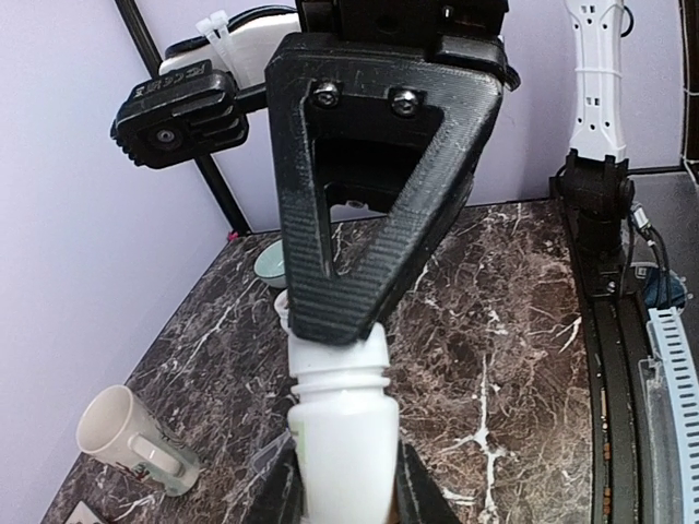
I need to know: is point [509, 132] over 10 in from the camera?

yes

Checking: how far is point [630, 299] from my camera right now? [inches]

The depth of point [630, 299] is 14.1 in.

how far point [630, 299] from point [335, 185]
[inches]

Between point [630, 299] and point [335, 185], the distance is 17.0 in.

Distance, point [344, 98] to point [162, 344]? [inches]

The real-world distance between point [344, 98] and point [162, 344] is approximately 26.5 in.

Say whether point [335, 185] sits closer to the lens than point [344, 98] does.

no

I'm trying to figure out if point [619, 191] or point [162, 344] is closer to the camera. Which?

Of point [619, 191] and point [162, 344], the one in front from the camera's view is point [619, 191].

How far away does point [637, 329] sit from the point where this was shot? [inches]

From where the picture was taken, point [637, 329] is about 12.8 in away.

